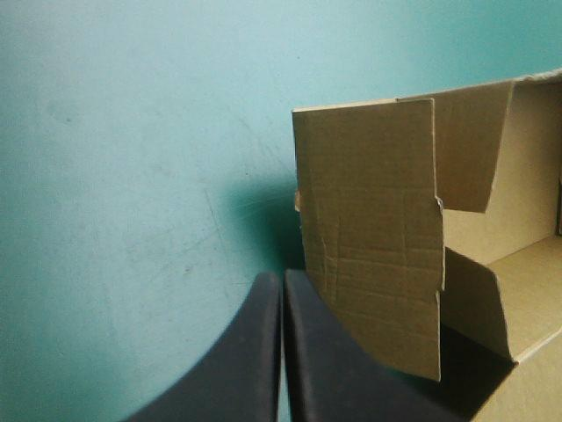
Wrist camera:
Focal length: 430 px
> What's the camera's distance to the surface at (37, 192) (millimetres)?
About 303 millimetres.
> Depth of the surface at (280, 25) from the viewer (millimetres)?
About 467 millimetres.
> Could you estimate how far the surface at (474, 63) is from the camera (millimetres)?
About 601 millimetres.
